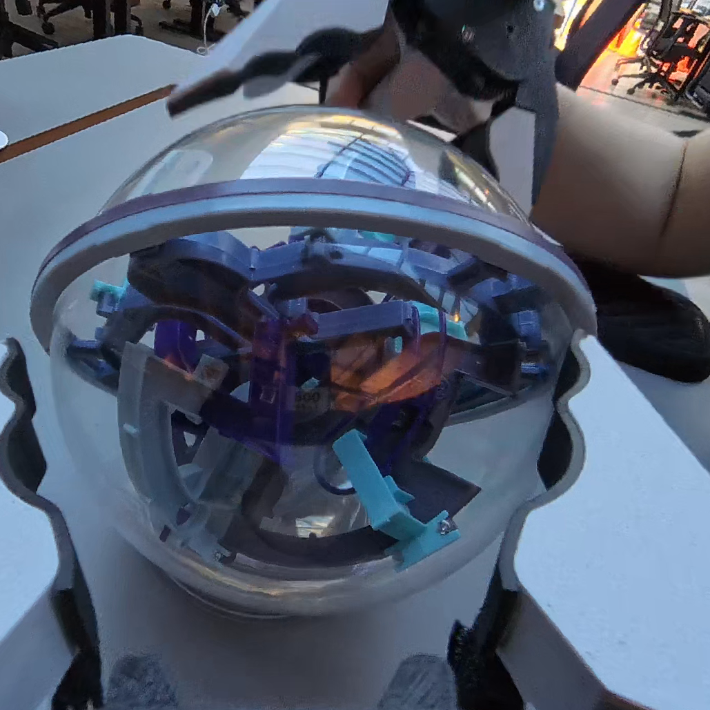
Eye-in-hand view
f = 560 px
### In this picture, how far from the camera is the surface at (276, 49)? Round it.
20 cm.

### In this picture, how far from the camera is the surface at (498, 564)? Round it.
7 cm.

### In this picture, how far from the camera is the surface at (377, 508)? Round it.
14 cm.

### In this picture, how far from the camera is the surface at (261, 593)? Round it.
15 cm.

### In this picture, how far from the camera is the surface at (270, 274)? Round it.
12 cm.

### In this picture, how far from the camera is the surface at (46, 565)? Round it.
7 cm.

